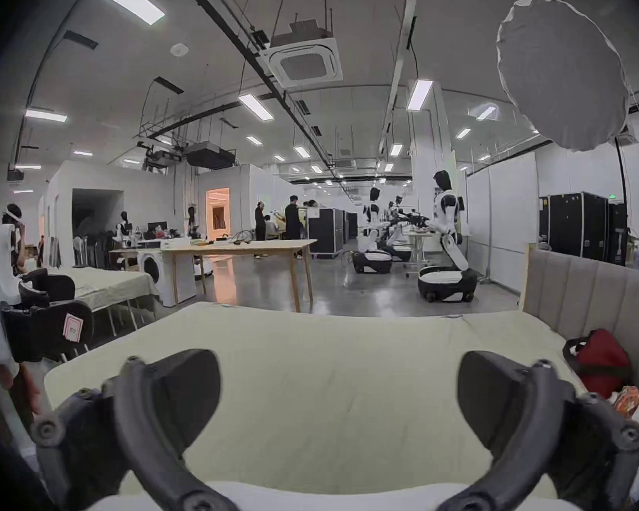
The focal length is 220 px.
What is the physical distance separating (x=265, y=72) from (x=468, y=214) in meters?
4.645

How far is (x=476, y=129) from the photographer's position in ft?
19.156

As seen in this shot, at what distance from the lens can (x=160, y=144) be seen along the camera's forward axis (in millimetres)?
5106

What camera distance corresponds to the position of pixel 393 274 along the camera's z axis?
12.100ft

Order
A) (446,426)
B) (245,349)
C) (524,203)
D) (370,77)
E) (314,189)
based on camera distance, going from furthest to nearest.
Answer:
(314,189)
(370,77)
(524,203)
(245,349)
(446,426)

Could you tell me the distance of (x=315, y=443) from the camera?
14.83 inches

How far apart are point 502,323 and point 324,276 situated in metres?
3.230

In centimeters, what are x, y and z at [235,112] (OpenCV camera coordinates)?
(-304.7, -495.9, 631.2)

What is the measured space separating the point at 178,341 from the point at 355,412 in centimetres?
80.6

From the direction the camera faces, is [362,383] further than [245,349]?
No

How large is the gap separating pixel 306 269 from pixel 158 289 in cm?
192.4

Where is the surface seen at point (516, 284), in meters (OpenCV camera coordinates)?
(2.454, 0.385, 1.995)

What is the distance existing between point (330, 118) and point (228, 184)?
4.337 meters

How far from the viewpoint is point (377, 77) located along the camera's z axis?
447.2 centimetres

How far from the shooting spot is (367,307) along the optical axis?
2.349 metres

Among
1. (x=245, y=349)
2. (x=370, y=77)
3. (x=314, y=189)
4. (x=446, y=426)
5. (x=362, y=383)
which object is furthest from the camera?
(x=314, y=189)

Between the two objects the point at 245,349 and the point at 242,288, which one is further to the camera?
the point at 242,288

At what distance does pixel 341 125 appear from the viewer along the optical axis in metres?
7.451

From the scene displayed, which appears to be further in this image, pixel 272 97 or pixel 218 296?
pixel 272 97

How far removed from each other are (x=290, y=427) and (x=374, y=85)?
23.408ft

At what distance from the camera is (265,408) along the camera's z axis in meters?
0.490

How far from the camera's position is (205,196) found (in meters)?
7.136

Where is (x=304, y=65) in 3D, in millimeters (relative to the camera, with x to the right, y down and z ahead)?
(-285, -2685, 2354)
